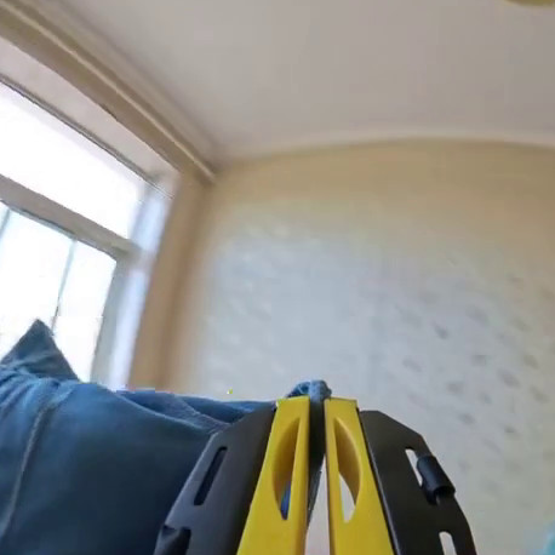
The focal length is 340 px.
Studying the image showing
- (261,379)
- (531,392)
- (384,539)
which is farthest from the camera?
(261,379)

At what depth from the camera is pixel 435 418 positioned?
145.0cm

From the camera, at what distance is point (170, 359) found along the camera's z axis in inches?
93.12

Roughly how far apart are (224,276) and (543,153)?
224.3 cm

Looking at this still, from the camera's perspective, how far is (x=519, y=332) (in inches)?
56.67

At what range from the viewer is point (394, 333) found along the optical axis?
1.72m

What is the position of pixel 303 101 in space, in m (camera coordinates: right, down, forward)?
(0.141, -1.168, 2.183)

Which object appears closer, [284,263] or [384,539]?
[384,539]

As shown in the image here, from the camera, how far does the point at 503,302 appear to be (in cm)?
153.5

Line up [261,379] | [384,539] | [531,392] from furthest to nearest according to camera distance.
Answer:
1. [261,379]
2. [531,392]
3. [384,539]

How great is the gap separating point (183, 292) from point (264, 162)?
114.2 cm

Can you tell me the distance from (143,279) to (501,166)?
2.40m

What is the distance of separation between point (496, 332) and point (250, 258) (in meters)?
1.57

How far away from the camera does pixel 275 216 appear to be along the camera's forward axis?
2.39 m

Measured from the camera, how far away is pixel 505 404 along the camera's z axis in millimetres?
1328

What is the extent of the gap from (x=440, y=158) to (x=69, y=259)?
241.7cm

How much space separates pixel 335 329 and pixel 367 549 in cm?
186.7

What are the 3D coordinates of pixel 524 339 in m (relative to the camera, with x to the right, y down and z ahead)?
(1.224, 0.218, 1.415)

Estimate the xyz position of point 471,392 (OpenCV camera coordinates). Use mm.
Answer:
(959, 501, 1427)

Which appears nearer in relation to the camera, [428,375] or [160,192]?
[428,375]

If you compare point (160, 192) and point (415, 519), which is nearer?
point (415, 519)

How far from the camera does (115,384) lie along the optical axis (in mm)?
2129

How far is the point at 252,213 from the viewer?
2494 millimetres
